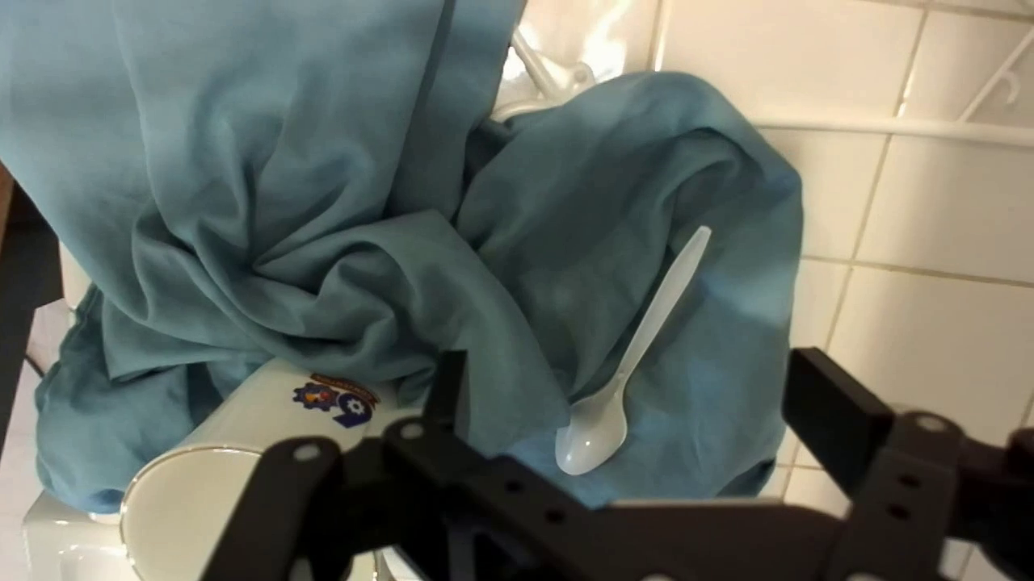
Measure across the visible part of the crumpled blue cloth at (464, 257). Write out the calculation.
Real span ~ 29.5 cm
Edges: (75, 257), (799, 257)
Span in the image = 799 - 75 = 724 px
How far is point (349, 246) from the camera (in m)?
0.23
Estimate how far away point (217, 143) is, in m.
0.23
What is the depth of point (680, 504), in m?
0.10
